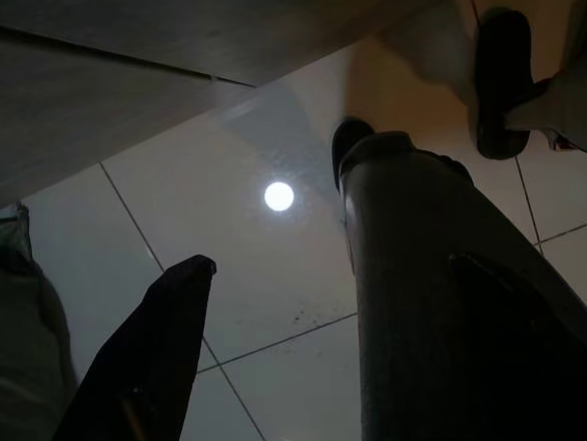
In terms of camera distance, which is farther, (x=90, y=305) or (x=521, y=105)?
(x=90, y=305)

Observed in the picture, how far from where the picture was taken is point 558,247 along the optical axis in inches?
23.70

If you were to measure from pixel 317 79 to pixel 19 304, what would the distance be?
1.838ft

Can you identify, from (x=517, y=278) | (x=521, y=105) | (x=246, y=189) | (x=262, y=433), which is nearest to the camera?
(x=517, y=278)

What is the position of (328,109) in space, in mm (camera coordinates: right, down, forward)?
(47, -152, 557)

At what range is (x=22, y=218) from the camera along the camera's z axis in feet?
2.05

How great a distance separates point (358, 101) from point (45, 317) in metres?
0.58

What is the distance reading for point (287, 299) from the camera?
0.65 meters

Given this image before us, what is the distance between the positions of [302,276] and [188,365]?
54.9cm

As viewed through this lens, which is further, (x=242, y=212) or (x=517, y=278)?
(x=242, y=212)

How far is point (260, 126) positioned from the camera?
0.57 meters

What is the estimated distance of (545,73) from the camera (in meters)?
0.53

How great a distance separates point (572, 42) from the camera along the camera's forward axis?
1.699 ft

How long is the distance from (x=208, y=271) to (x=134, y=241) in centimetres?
56.0

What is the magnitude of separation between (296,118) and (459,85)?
8.96 inches

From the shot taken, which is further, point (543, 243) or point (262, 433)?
point (262, 433)

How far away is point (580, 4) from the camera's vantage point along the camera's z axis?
19.80 inches

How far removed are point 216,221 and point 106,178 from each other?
6.64 inches

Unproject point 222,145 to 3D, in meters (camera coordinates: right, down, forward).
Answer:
(-0.100, -0.105, 0.578)

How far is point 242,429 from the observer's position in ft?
2.36

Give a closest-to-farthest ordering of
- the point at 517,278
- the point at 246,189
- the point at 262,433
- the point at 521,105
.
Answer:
the point at 517,278, the point at 521,105, the point at 246,189, the point at 262,433

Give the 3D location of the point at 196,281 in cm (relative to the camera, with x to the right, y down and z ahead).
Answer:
(-2.3, 1.5, 9.8)

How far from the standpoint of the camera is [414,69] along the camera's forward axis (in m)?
0.54
